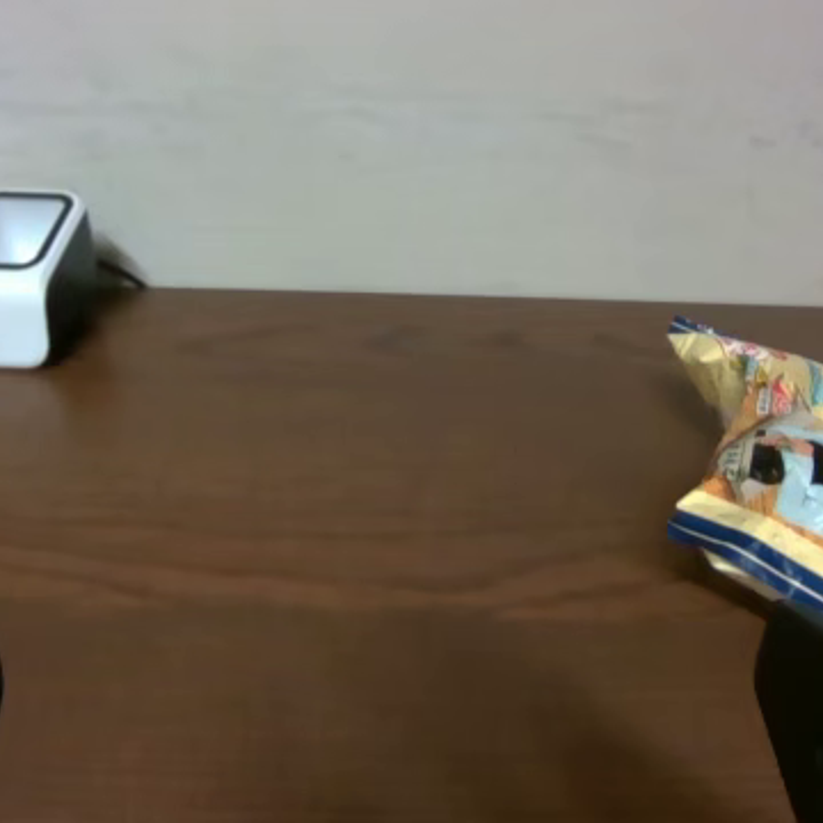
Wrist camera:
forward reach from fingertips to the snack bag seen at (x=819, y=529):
16 centimetres.
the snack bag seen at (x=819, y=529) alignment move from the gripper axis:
Right by 17 centimetres, then down by 9 centimetres.
